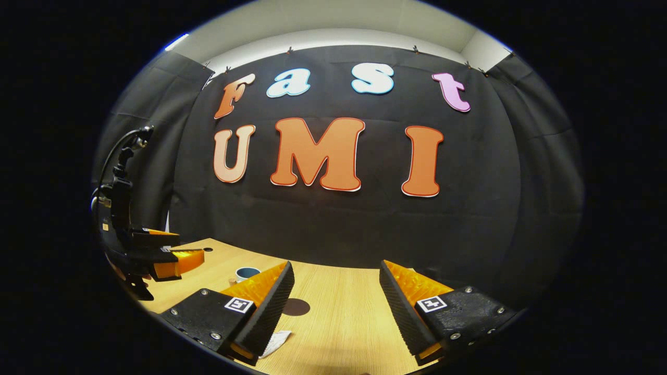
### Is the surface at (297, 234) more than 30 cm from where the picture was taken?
yes

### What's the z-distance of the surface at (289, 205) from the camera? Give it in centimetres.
65.0 cm

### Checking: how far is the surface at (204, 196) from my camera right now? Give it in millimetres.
731 mm

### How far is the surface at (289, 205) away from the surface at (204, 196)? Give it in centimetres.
56.3 cm

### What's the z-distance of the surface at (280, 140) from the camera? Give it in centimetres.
62.5 cm

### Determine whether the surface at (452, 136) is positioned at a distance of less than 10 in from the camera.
no

